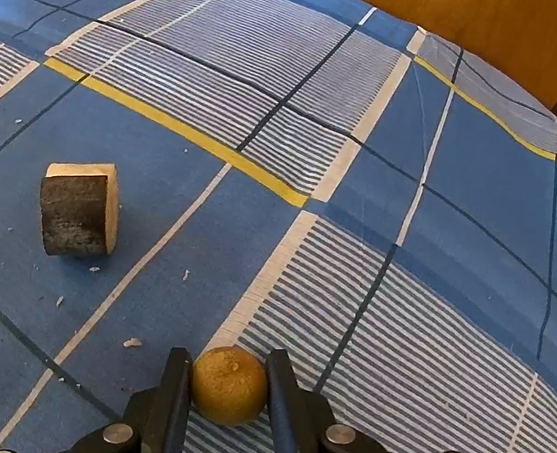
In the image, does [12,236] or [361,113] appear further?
[361,113]

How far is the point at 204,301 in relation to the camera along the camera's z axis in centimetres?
13.0

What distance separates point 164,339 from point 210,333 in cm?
1.6

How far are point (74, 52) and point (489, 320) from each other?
0.26 meters

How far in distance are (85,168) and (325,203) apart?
0.315 feet

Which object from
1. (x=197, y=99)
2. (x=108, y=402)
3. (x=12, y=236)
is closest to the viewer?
(x=108, y=402)

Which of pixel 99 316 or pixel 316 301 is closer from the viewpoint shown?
pixel 99 316

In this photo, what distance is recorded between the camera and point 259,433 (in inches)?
4.35

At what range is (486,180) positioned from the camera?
19.6 centimetres

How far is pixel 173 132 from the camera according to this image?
0.17 m

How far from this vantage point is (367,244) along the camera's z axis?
0.16m

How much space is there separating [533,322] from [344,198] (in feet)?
0.38

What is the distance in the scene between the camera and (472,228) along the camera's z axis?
17.5cm

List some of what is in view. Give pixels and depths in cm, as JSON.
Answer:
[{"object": "blue checked cloth", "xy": [361, 147], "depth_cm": 18.4}, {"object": "small brownish-yellow round fruit", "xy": [229, 388], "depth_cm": 10.1}, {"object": "cut block", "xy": [79, 209], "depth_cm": 10.7}]

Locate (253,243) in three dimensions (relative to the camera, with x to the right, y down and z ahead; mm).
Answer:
(-9, 6, 146)

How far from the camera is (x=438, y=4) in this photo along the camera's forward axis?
274 millimetres

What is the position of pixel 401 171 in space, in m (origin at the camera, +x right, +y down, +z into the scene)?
(0.061, -0.027, 0.182)

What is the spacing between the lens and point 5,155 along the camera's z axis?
14.2 centimetres
